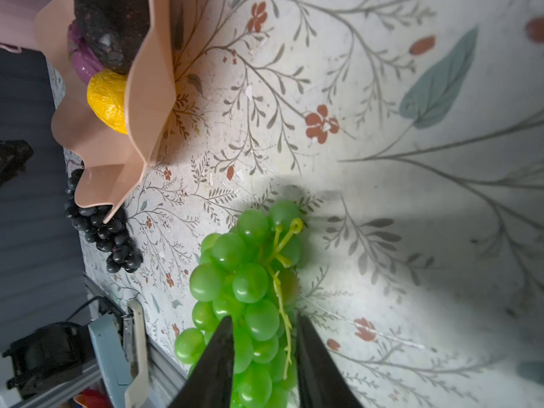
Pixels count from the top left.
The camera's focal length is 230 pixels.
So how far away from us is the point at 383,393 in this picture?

12.4 cm, roughly.

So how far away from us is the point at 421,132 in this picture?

9.4 cm, roughly.

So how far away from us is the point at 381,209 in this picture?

10.9 cm, roughly.

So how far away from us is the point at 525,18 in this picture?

7.3 cm, roughly.

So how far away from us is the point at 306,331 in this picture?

8.5 cm, roughly.

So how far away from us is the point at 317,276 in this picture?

13.9 cm, roughly.

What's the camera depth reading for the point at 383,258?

About 11.2 cm.

